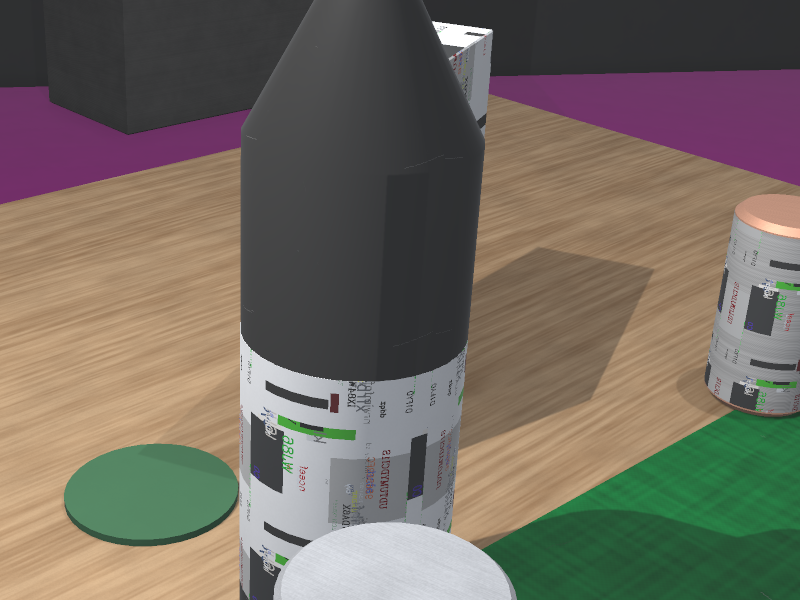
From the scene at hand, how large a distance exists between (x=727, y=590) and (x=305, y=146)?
32.4 cm

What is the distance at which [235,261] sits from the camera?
92.0 centimetres

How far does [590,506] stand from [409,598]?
0.326 m

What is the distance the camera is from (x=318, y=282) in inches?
16.71

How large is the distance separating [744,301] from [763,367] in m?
0.042

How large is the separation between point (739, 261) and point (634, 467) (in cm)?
13.9

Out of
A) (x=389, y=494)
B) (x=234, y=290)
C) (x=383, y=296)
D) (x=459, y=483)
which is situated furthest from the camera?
(x=234, y=290)

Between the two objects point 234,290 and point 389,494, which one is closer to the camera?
point 389,494

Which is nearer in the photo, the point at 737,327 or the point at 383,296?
the point at 383,296

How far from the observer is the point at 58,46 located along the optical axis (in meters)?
3.284

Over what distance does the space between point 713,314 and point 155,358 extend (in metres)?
0.393

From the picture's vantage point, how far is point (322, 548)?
360mm

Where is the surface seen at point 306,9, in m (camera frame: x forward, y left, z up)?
(3.469, 0.262, 0.814)

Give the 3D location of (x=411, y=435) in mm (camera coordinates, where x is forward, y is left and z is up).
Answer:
(455, -4, -50)

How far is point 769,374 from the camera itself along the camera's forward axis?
73.4 centimetres

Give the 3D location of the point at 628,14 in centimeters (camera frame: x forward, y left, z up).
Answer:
(397.3, -73.3, 91.6)

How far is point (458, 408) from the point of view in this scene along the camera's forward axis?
477 millimetres

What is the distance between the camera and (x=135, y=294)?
2.817ft

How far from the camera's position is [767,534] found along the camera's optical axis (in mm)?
637

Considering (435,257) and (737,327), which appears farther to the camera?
(737,327)

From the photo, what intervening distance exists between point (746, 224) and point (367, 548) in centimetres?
42.7

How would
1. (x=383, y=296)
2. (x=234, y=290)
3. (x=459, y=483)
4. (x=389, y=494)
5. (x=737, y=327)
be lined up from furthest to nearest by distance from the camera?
(x=234, y=290) > (x=737, y=327) > (x=459, y=483) > (x=389, y=494) > (x=383, y=296)

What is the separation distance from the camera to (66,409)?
713mm
